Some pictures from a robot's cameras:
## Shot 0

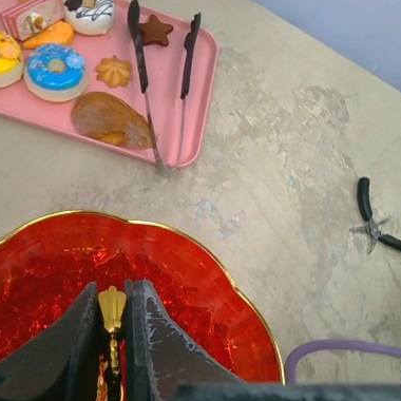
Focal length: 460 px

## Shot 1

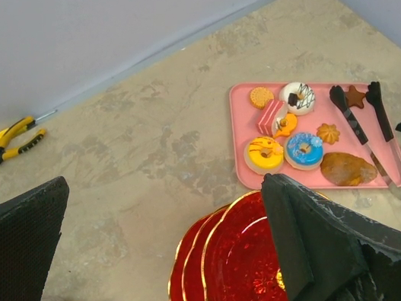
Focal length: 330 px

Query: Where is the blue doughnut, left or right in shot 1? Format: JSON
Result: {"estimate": "right"}
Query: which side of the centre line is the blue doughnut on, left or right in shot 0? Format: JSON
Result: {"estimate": "left"}
